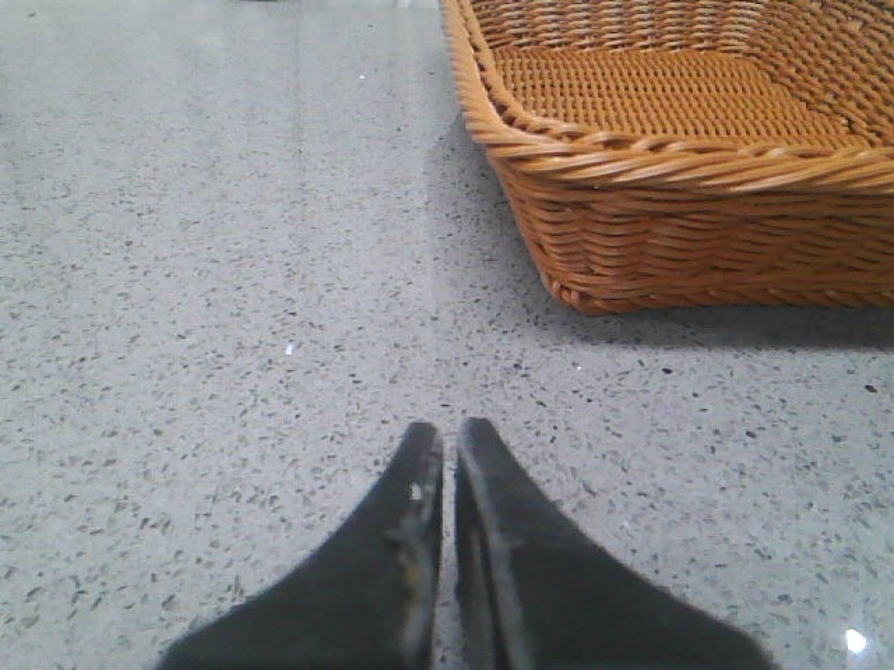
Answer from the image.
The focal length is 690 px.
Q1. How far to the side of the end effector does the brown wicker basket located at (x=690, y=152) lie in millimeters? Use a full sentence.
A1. Centering the tool tip on the brown wicker basket calls for a sideways translation of 62mm right.

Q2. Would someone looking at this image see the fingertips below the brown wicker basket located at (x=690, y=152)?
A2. Yes.

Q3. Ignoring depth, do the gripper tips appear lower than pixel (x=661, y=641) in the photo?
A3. No.

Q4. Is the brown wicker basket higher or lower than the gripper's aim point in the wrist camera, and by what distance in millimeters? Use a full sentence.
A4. The up/down move of the end effector in its own frame that lines it up with the brown wicker basket is 47mm up.

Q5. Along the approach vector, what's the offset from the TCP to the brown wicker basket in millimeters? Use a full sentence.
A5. The forward distance from the fingertips along the approach axis to the brown wicker basket is 76mm.

